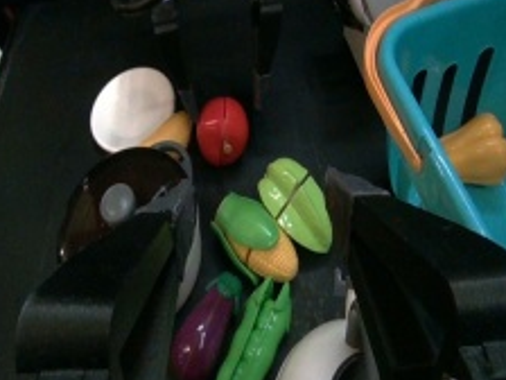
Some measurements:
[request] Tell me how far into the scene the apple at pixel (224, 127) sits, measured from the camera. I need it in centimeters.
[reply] 35.6 cm
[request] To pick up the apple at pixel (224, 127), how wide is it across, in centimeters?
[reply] 5.3 cm
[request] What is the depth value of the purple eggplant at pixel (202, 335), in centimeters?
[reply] 27.1 cm
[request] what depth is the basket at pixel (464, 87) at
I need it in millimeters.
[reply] 321 mm
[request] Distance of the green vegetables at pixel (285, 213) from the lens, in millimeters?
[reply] 313 mm
